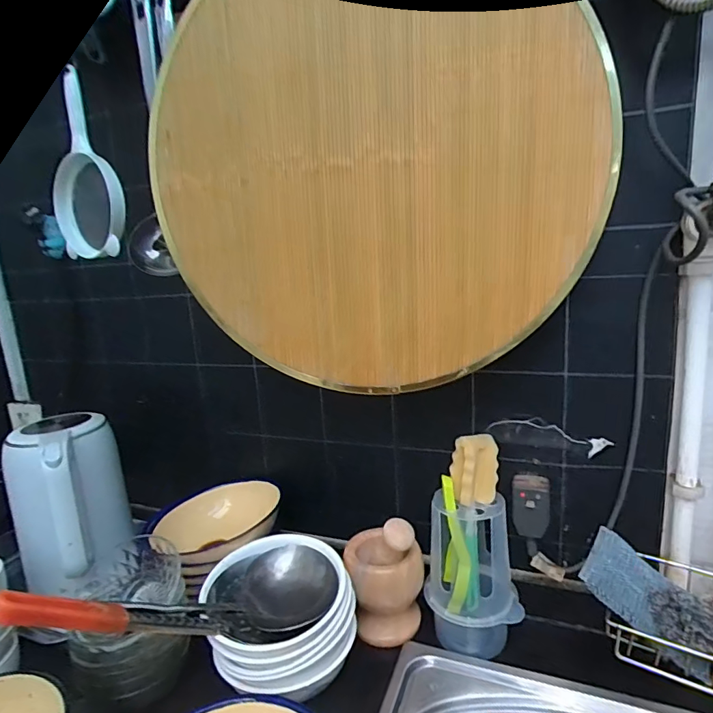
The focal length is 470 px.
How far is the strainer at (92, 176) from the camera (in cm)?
57.4
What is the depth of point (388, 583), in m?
0.568
